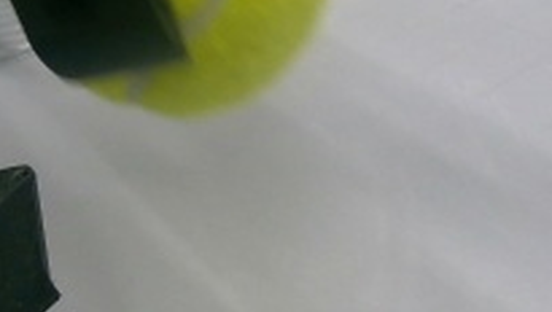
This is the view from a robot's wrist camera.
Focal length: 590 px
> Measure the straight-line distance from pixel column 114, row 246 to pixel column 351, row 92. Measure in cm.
12.3
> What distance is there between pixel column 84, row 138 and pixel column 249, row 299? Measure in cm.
10.2
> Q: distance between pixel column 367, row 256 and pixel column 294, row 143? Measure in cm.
6.1
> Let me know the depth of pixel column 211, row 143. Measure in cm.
22.7
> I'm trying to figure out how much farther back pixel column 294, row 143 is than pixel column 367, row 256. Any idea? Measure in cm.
4.5
